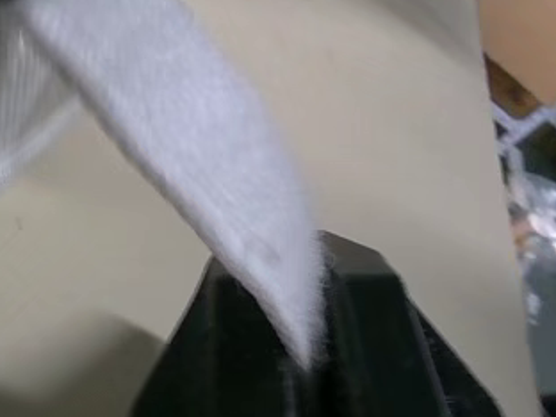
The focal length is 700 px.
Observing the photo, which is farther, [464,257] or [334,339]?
[464,257]

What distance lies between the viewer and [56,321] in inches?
3.92

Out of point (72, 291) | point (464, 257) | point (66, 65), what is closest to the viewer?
point (66, 65)

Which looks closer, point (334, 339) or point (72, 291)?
point (334, 339)

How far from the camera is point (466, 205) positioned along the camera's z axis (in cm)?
19.9

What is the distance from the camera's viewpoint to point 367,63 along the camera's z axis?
21.2 cm

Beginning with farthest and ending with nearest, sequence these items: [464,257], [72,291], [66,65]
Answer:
1. [464,257]
2. [72,291]
3. [66,65]

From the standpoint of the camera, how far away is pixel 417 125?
0.686 feet

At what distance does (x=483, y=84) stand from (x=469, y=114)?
0.028 metres

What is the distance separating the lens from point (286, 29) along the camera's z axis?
19.3 cm

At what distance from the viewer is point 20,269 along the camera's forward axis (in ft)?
0.327

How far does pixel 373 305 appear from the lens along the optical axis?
72 mm

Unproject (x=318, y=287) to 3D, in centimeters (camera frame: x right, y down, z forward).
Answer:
(0.4, 0.8, 7.2)

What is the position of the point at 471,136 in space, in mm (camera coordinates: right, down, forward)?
(61, -23, 228)

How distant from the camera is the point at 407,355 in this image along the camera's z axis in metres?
0.066

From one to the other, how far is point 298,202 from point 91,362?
0.047 metres

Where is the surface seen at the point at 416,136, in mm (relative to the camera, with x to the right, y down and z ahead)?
(39, -21, 204)

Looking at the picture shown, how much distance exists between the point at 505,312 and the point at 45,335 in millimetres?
122

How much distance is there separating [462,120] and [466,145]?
0.043ft

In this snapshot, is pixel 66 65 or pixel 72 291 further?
pixel 72 291

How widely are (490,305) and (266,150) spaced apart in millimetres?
127

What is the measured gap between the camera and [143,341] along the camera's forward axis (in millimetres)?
107
